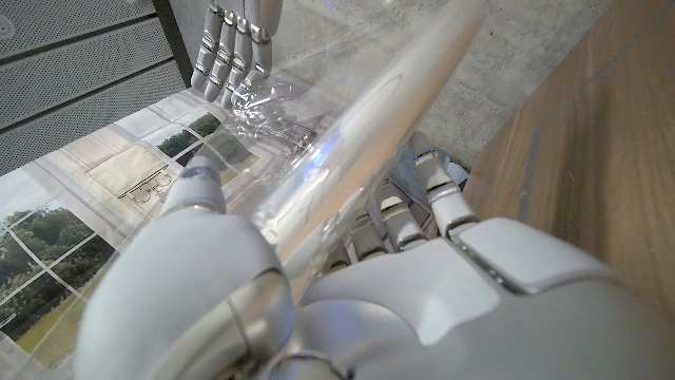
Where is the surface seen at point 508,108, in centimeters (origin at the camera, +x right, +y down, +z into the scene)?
(46.8, -21.4, 62.2)

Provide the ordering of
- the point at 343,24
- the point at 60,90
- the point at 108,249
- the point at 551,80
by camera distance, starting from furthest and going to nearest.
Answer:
1. the point at 60,90
2. the point at 343,24
3. the point at 551,80
4. the point at 108,249

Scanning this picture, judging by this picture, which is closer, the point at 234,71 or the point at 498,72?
the point at 234,71

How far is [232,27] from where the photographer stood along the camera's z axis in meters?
0.262

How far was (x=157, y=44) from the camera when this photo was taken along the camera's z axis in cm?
119.5

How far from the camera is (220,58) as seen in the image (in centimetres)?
26.7

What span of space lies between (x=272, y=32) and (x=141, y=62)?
135.7 cm

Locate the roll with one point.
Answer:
(359,158)

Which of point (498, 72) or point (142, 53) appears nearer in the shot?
point (498, 72)

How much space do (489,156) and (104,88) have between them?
160.7 cm

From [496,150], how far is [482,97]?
15.4cm

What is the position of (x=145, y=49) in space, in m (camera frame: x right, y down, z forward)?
(-0.929, -0.670, 1.163)

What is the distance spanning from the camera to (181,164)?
55.8cm

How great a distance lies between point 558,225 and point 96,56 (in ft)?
5.268

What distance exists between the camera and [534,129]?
43.9 centimetres

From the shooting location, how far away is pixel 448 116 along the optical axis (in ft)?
2.347

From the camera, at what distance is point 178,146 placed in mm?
581

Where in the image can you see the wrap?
[268, 106]

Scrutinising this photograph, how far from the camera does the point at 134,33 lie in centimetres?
109.9
